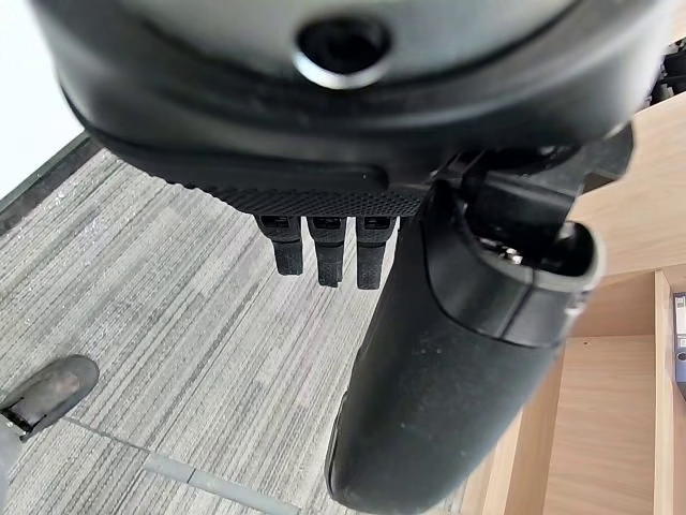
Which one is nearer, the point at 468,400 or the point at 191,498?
the point at 468,400

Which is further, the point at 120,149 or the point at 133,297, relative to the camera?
the point at 133,297

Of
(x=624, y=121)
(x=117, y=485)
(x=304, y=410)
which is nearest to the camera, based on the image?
(x=624, y=121)

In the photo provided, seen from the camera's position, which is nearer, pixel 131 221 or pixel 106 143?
pixel 106 143

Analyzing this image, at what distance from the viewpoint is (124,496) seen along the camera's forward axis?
472 millimetres

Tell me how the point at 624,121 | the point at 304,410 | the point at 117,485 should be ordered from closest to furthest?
the point at 624,121, the point at 117,485, the point at 304,410

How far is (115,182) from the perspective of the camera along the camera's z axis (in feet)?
1.725

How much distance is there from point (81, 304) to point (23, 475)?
23.1cm

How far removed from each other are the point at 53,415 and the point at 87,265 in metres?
0.208

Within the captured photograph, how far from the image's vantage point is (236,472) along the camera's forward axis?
0.564 m

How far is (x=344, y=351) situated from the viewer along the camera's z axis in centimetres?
73.1

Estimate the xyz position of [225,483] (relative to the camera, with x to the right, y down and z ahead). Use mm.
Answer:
(-224, 358, 553)

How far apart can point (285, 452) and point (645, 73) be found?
27.68 inches

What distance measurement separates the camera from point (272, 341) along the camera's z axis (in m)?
0.636

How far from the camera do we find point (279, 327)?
2.128 feet

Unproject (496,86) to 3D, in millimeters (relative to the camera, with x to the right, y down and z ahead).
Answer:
(19, -26, 45)

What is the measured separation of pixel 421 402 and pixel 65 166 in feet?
2.150

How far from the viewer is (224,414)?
0.565m

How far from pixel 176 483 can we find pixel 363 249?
57.1 centimetres

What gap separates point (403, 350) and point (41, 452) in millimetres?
610

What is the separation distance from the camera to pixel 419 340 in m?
0.060

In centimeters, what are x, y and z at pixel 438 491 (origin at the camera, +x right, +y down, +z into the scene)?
(1.9, 5.1, 7.6)

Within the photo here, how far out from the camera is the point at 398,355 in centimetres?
6.4
